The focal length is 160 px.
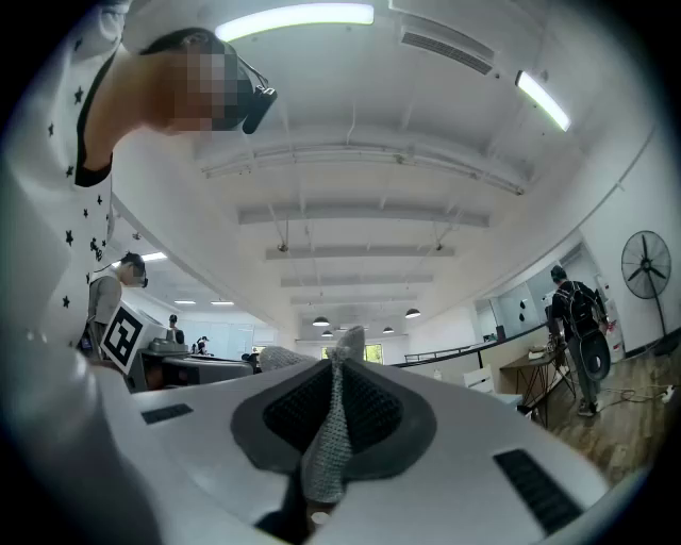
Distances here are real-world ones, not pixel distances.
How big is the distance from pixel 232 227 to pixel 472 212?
519.0 centimetres

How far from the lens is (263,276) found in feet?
13.59

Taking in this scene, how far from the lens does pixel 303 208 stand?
275.4 centimetres

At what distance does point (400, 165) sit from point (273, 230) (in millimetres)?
2667

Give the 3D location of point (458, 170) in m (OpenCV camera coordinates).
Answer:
(1.864, -1.702, 1.932)

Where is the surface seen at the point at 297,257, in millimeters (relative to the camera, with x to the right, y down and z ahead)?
(-1103, -540, 4026)

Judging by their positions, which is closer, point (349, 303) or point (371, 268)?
point (371, 268)

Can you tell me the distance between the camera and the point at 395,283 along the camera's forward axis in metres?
5.41

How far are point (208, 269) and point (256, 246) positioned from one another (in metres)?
1.49

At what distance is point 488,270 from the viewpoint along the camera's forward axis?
10.375 feet

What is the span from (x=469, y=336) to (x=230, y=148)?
646.1 centimetres

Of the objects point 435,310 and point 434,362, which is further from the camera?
point 435,310

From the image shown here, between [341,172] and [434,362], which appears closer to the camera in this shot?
[434,362]

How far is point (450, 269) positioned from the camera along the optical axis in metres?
4.65

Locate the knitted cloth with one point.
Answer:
(330, 436)

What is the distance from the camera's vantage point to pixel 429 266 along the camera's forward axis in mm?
4841

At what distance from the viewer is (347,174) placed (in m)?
2.25

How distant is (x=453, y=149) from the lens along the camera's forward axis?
1.62 metres
